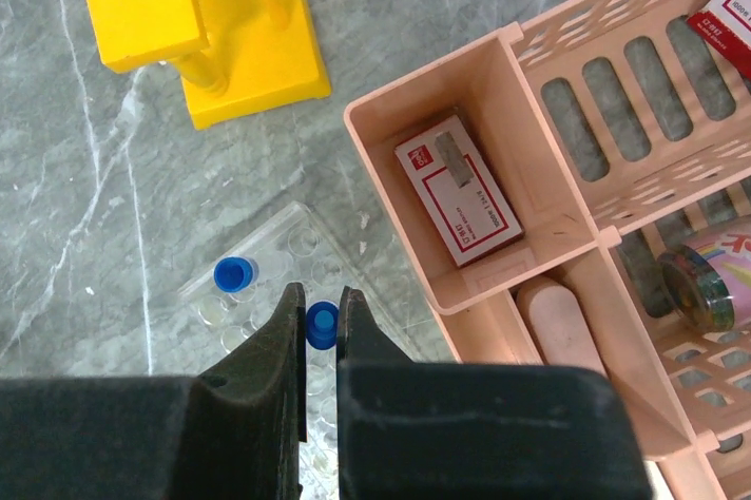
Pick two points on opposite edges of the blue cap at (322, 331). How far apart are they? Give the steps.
Physical span ≈ 1.4 cm
Edges: (322, 301), (322, 349)
Span in pixels = 349 - 301 = 48 px
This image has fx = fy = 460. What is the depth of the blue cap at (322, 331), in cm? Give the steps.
Depth = focal length * physical span / span in pixels = 460 * 1.4 / 48 = 13.4 cm
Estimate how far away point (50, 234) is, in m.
0.266
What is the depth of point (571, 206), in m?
0.166
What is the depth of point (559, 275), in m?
0.203
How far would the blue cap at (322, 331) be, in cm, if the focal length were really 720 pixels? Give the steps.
Depth = focal length * physical span / span in pixels = 720 * 1.4 / 48 = 21.0 cm
